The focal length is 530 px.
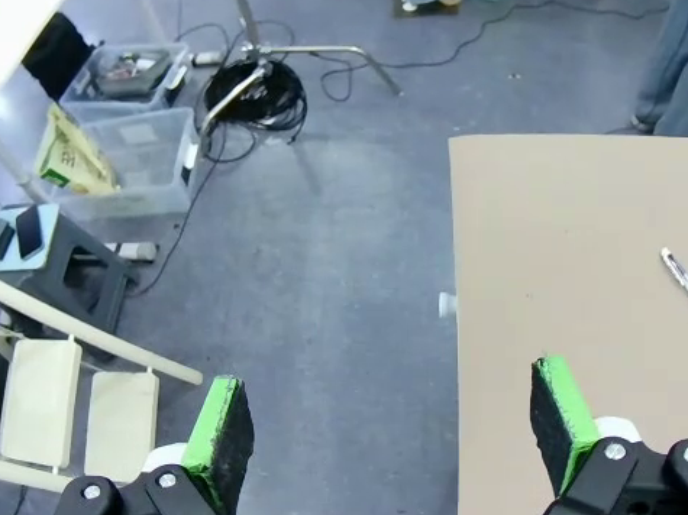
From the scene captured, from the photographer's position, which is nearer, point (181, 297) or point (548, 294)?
point (548, 294)

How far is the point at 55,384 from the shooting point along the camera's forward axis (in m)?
1.07

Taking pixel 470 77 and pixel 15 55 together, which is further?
pixel 470 77

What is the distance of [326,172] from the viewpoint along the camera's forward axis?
5.746ft

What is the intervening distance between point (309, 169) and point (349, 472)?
0.99m

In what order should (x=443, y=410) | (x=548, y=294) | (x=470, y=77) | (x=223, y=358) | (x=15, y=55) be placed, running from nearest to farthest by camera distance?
(x=548, y=294)
(x=15, y=55)
(x=443, y=410)
(x=223, y=358)
(x=470, y=77)

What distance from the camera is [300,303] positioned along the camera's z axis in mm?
1549

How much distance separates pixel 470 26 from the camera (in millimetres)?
2001

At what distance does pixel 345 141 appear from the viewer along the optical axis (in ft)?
5.93

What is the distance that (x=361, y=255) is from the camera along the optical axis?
62.56 inches

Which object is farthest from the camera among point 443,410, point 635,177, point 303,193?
point 303,193

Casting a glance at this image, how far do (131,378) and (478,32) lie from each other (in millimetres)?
1817

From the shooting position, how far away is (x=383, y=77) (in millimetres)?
1796

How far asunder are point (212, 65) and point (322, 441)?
1.60 meters

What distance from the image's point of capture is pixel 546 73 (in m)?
1.84

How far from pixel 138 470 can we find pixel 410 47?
5.865 feet

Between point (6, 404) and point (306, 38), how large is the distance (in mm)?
1784

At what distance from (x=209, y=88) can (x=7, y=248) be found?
3.486 feet

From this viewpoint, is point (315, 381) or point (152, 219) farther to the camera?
point (152, 219)

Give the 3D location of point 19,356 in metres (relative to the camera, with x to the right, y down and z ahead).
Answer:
(-0.809, 0.253, 1.120)

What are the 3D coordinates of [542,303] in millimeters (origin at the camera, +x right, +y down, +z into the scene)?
(208, 49, 524)

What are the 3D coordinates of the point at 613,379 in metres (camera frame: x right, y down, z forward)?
(0.270, 0.126, 0.473)

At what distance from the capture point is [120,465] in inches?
47.21
